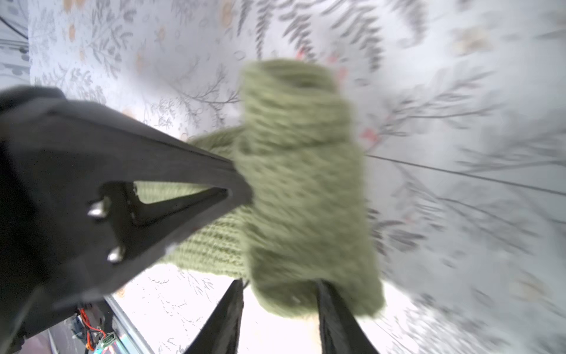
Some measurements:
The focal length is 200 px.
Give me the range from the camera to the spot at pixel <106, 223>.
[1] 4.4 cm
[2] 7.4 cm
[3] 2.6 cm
2
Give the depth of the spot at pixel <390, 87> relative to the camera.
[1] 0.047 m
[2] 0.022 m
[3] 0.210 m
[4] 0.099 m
4
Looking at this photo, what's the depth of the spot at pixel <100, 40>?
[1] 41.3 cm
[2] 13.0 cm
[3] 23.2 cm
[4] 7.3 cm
3
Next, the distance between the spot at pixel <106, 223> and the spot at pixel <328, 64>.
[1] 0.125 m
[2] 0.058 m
1
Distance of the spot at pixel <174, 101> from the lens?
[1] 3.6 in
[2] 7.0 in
2
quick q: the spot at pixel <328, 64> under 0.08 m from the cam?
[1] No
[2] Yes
1
